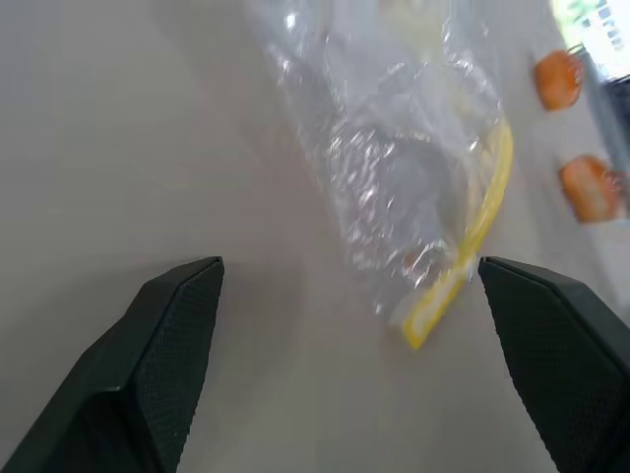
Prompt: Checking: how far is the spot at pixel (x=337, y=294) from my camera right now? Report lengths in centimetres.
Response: The spot at pixel (x=337, y=294) sits about 12.7 centimetres away.

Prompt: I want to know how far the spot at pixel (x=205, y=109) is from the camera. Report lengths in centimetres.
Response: I'd say 11.1 centimetres.

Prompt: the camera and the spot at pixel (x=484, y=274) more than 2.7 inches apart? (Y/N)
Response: Y

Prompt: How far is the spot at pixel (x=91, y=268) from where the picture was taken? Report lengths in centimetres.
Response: It's roughly 8.5 centimetres from the lens.

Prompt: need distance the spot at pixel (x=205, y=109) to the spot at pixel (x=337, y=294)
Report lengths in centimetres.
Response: They're about 7.0 centimetres apart.

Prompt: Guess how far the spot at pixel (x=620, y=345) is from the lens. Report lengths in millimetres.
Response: Roughly 60 millimetres from the viewpoint.

